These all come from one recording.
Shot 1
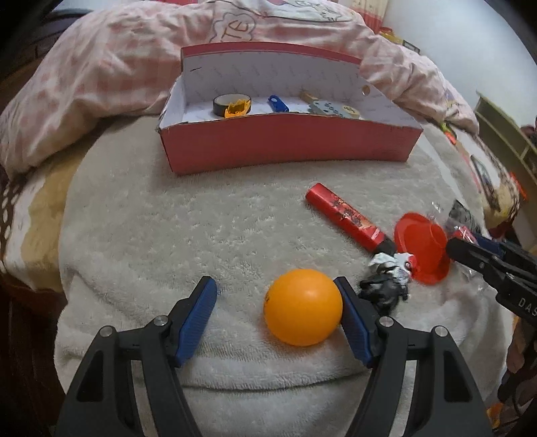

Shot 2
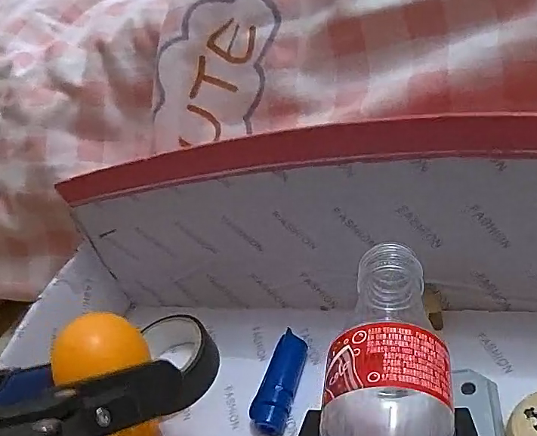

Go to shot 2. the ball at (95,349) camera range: 0.152 metres.
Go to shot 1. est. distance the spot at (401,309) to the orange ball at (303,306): 0.089 metres.
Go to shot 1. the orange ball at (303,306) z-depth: 0.084 metres.
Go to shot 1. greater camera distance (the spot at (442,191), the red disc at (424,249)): The spot at (442,191).
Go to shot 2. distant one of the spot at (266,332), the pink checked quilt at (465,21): The spot at (266,332).
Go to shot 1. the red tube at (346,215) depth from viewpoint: 0.143 metres.
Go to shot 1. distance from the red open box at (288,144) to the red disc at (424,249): 0.145 metres.
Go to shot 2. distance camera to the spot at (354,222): 0.182 metres.
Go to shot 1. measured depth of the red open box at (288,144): 0.167 metres.
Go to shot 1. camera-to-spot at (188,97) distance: 0.234 metres.
